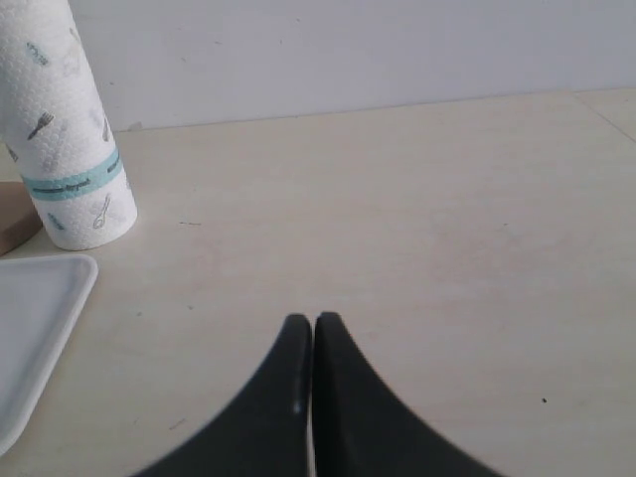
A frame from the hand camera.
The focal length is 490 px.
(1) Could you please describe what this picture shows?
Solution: A pale wooden table against a white wall holds a patterned paper towel roll, a brown object behind it and a white tray-like item at the left edge, with dark gripper fingers at the bottom.
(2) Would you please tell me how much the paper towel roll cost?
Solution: I'm sorry, but the photo can't tell me its price.
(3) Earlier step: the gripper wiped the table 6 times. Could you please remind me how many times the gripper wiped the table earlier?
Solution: 6 times.
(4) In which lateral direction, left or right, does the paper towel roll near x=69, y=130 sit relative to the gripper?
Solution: left
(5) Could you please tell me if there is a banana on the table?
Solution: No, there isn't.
